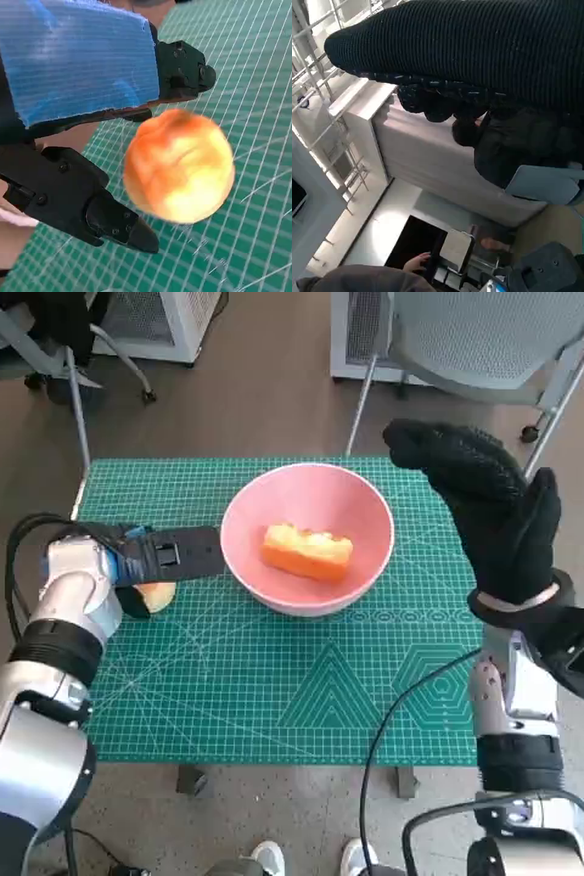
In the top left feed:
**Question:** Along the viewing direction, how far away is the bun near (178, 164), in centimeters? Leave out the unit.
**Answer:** 13.1

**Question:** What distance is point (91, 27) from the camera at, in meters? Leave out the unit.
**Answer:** 0.061

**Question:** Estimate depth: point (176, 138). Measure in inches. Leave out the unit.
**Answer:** 5.4

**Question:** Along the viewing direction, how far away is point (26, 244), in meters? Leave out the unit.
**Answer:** 0.226

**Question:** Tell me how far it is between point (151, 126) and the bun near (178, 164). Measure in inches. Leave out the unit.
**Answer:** 1.6

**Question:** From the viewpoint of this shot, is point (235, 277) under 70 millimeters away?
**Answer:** No

